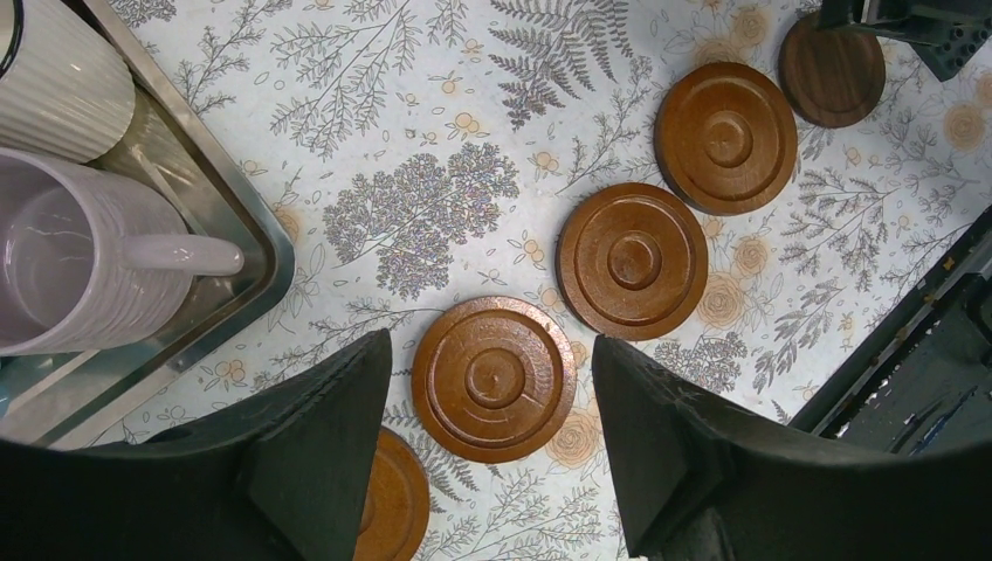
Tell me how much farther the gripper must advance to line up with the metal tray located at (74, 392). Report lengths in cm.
6.0 cm
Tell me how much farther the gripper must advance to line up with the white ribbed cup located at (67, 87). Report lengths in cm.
14.7 cm
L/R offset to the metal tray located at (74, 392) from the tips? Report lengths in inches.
left: 9.9 in
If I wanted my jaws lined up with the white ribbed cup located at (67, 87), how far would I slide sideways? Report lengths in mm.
left: 207 mm
